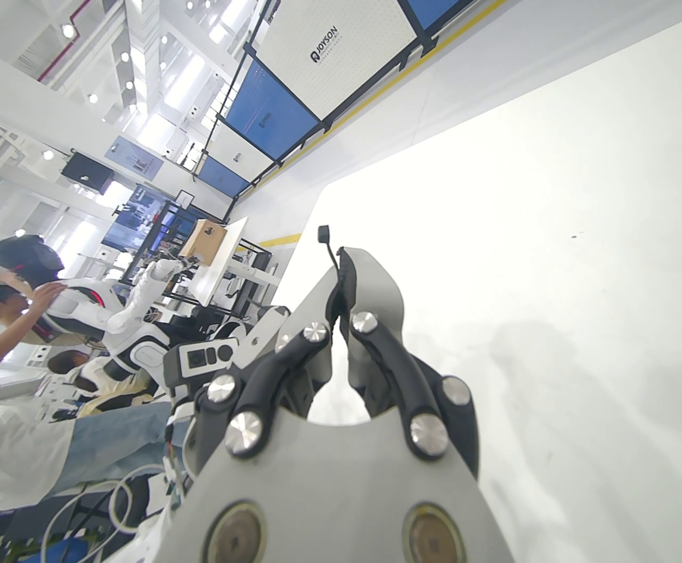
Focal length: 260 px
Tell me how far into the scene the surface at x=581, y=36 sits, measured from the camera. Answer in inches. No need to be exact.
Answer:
40 in
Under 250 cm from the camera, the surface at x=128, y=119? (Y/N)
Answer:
N
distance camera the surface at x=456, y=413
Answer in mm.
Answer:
67 mm
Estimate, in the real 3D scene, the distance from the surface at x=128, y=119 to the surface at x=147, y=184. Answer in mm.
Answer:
1276 mm
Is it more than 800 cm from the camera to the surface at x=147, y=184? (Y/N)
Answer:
N
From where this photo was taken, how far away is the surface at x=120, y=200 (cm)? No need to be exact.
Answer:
448 cm
